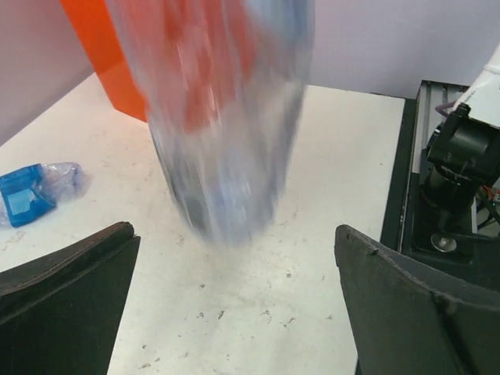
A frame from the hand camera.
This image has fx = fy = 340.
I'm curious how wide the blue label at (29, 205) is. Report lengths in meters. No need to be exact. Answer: 0.06 m
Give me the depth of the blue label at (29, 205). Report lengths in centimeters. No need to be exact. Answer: 51 cm
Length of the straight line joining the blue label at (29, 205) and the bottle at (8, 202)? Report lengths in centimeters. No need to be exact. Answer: 3 cm
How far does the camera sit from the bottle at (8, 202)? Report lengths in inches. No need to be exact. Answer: 20 in
